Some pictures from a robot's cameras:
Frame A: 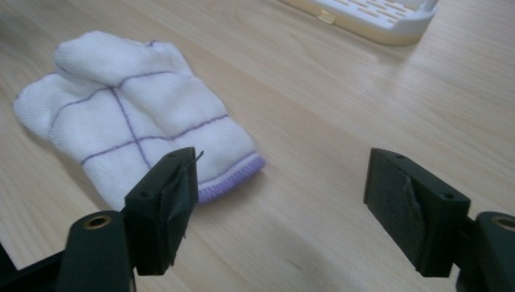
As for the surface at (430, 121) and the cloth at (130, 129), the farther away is the surface at (430, 121).
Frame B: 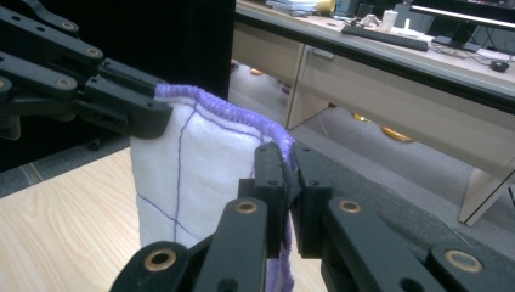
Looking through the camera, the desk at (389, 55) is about 905 millimeters away.
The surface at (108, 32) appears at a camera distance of 1069 millimeters.
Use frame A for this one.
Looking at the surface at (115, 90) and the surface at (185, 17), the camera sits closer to the surface at (115, 90).
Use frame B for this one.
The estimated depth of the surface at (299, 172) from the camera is 85 millimeters.
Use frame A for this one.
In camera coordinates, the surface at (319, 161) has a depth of 176 millimeters.
